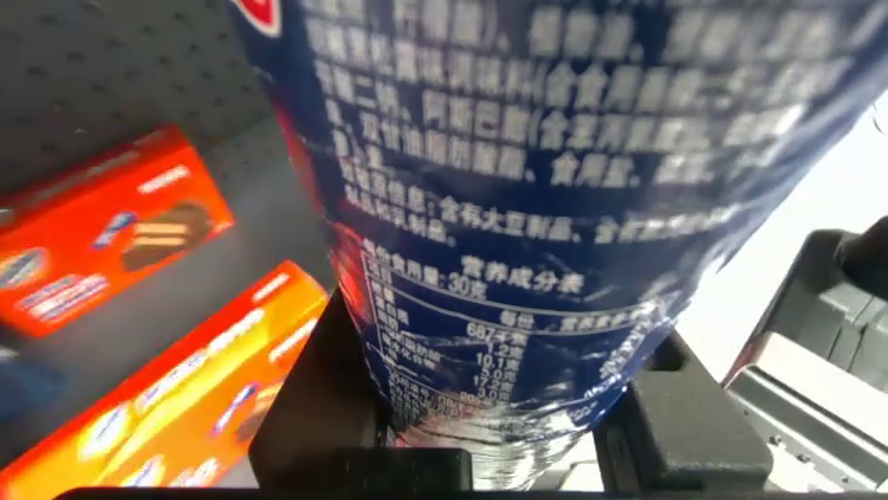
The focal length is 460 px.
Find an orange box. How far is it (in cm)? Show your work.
Position in the image: (100, 224)
Endpoints: (64, 173), (127, 286)
Apparent size = √((127 - 64)² + (286 - 173)²) = 129 px
Real size ≈ 10.1 cm
Depth = focal length · real size / apparent size = 460 · 10.1 / 129 = 36.0 cm
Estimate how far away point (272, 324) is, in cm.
26.4
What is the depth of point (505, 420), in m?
0.072
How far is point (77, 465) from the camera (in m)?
0.216
